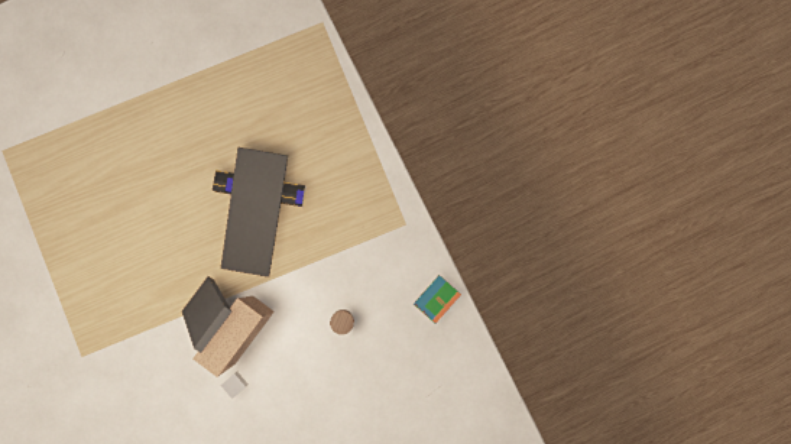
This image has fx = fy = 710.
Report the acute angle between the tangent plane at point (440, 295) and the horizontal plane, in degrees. About 0°
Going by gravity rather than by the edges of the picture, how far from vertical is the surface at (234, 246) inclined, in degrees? About 78°
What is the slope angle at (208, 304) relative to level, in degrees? About 66°
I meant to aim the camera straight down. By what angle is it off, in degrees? About 5°
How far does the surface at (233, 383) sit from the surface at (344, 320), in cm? About 18.8 cm
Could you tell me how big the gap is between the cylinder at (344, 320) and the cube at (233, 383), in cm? About 15.2 cm
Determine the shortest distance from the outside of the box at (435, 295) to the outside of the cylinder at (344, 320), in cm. About 9.1 cm
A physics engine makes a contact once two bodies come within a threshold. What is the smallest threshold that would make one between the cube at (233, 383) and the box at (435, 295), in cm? About 27.3 cm
